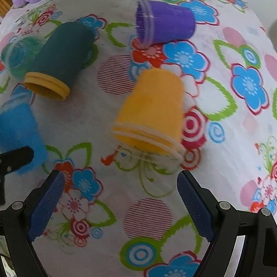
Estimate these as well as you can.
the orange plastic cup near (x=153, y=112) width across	5.8 cm
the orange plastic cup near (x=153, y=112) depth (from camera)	12.6 cm
